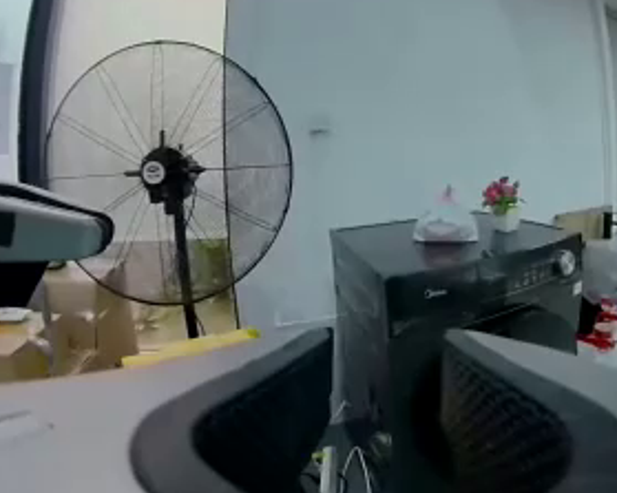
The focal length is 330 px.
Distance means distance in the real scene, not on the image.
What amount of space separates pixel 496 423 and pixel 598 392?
0.096ft

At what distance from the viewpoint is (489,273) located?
2.153 ft

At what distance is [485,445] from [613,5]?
3301mm

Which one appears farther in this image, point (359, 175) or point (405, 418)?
point (359, 175)

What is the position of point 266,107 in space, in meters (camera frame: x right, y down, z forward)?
(-0.138, -0.408, 0.949)

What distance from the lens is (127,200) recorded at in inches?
40.07

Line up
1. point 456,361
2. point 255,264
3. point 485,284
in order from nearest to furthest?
point 456,361 → point 485,284 → point 255,264

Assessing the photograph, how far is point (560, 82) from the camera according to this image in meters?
1.397

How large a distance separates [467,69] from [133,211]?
4.961 feet

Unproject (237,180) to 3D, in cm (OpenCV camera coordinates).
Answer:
(-22.0, -19.7, 102.1)

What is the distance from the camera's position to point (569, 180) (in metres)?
1.535

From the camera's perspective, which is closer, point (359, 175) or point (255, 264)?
point (255, 264)

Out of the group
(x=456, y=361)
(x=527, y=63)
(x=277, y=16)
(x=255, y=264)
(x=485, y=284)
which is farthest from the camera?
(x=527, y=63)

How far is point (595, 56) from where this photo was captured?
1405 mm

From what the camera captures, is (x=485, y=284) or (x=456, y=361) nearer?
(x=456, y=361)

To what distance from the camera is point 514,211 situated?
79.3cm

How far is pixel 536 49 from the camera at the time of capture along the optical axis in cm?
132.8

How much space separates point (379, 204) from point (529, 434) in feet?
4.478

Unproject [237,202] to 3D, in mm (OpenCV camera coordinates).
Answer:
(-219, -131, 1036)

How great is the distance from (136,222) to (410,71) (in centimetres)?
122.2

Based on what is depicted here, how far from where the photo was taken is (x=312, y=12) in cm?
116.1

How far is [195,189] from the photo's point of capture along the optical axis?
1.049m
